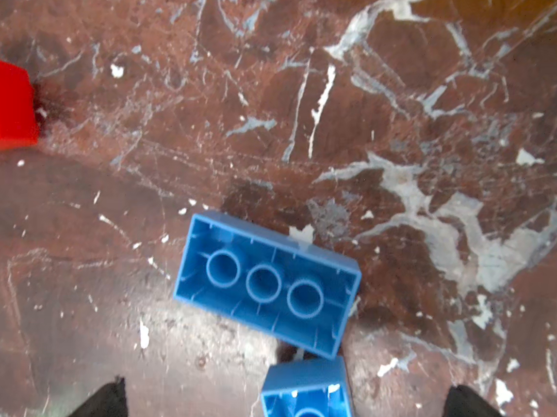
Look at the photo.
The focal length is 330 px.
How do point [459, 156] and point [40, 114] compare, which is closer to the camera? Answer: point [459, 156]
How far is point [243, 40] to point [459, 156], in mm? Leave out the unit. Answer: 97
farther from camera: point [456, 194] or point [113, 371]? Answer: point [113, 371]
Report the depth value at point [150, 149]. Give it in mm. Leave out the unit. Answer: 148
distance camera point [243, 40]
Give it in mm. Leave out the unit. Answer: 138
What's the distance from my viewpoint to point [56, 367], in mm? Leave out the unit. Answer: 164
